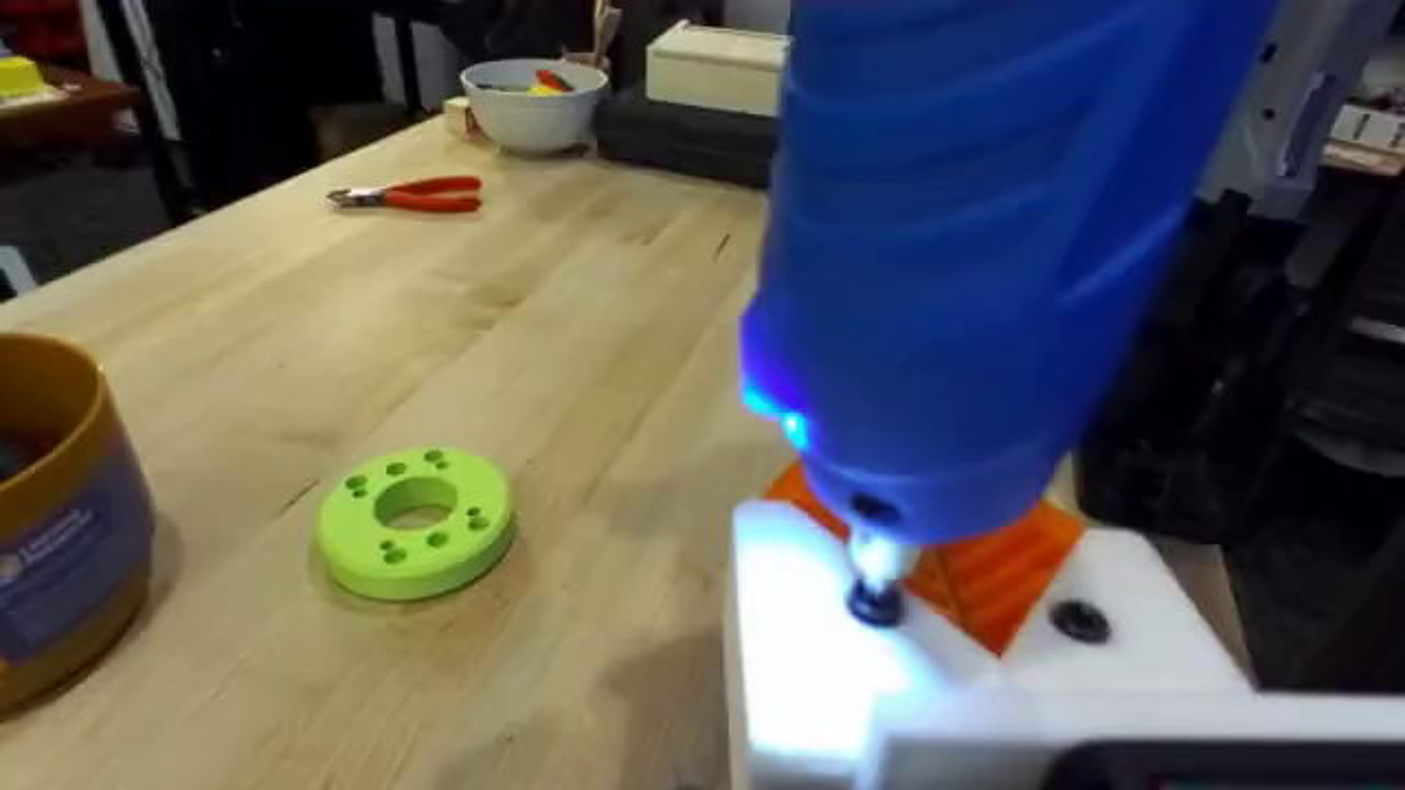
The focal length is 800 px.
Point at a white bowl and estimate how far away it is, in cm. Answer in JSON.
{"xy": [534, 99], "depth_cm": 78.7}
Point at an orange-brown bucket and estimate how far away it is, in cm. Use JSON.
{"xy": [53, 538], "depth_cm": 28.0}
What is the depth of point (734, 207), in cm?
75.8
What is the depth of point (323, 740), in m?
0.30
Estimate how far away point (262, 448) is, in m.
0.43
